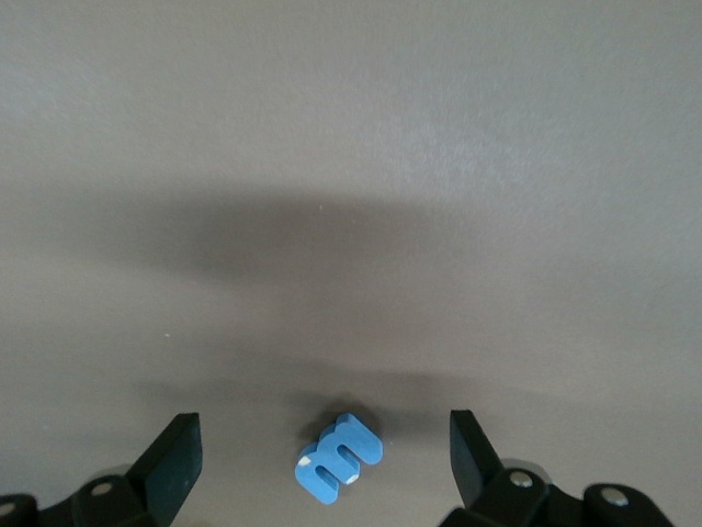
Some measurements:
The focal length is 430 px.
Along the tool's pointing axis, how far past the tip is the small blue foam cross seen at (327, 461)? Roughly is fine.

about 1 cm

